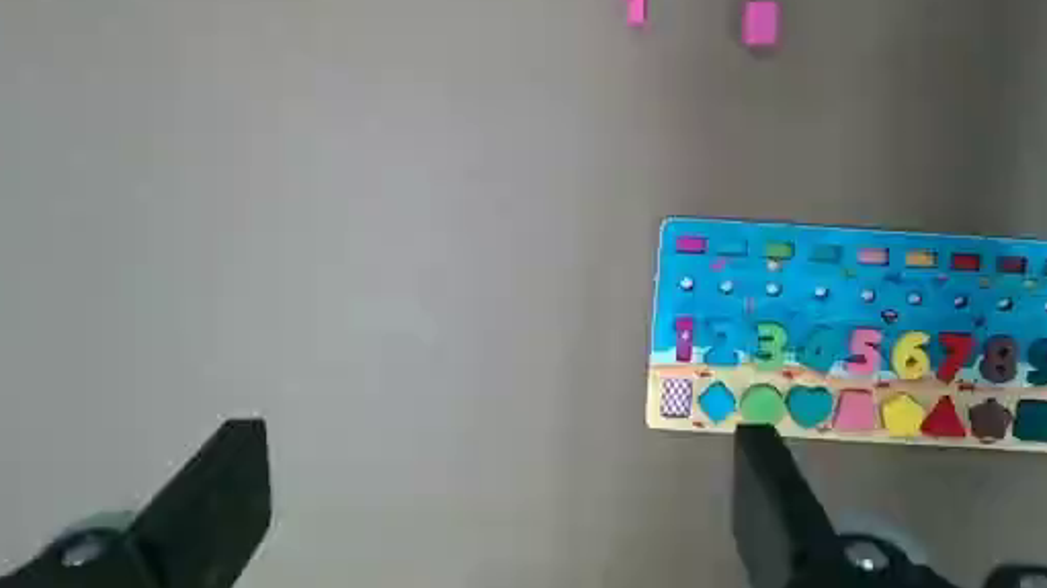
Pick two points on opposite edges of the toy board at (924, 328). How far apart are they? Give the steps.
Actual span ≈ 17.8 cm
Edge pixels: (917, 442), (930, 234)
Span in the image = √((930 - 917)² + (442 - 234)²) = 208 px
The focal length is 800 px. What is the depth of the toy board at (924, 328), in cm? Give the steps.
Distance = focal length × actual span / span in the image = 800 × 17.8 / 208 = 68.5 cm
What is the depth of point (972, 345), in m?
0.650
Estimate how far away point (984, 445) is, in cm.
66.1
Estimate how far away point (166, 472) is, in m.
0.676
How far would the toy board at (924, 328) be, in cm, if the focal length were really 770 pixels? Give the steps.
Distance = focal length × actual span / span in the image = 770 × 17.8 / 208 = 65.9 cm
